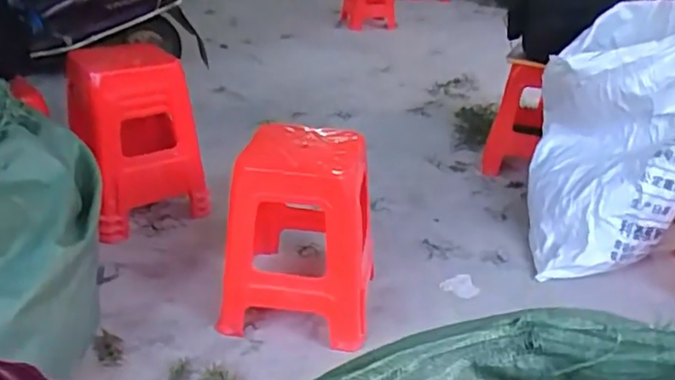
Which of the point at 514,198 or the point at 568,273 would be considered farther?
the point at 514,198

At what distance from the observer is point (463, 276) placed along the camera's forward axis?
6.261 feet

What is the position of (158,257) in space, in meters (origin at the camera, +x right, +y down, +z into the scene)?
(-0.619, 0.234, 1.996)

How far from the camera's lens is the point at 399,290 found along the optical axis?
6.153 ft

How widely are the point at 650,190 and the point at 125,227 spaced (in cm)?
169.7

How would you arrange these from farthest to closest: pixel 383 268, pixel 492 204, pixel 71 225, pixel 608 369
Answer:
pixel 492 204, pixel 383 268, pixel 71 225, pixel 608 369

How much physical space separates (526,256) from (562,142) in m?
0.449

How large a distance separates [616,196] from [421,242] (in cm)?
65.8

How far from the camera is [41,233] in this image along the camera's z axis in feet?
4.167

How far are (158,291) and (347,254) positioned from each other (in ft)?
2.112

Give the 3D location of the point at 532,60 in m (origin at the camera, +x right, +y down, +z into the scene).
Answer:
(0.815, -0.541, 2.423)

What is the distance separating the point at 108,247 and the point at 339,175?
3.411 feet

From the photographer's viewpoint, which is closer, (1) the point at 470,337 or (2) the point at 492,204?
(1) the point at 470,337

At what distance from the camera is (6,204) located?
4.101 feet

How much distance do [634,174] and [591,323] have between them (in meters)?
1.392

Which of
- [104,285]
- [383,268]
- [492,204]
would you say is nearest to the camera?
[104,285]

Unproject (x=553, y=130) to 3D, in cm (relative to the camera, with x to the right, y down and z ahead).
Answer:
(78.3, -21.5, 209.6)

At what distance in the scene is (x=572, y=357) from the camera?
0.601 meters

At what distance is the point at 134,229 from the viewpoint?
2099mm

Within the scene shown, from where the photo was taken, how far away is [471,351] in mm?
616

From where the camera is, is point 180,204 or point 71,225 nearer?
point 71,225

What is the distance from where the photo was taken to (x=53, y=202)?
1.349m

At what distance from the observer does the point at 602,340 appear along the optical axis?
599 millimetres
